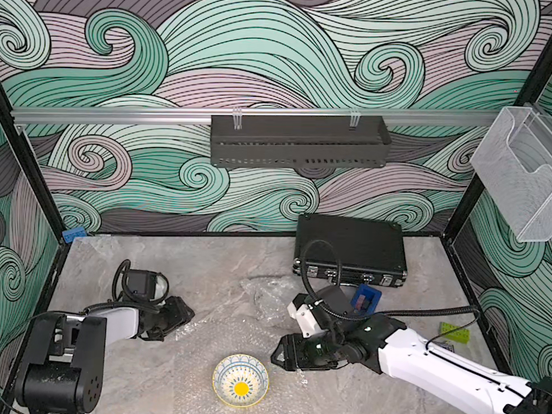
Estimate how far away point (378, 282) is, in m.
1.085
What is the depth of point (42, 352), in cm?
53.7
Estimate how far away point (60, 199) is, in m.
1.187
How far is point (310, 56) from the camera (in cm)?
88.8
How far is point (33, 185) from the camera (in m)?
1.108
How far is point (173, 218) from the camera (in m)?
1.249
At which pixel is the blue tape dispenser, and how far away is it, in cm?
(365, 297), 100.7 cm
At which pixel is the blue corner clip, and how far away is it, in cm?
(69, 235), 124.4 cm
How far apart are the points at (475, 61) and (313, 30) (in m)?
0.367
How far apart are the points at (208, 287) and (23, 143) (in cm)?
59.3
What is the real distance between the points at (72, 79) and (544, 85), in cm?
105.4
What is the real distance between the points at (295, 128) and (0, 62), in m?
0.672
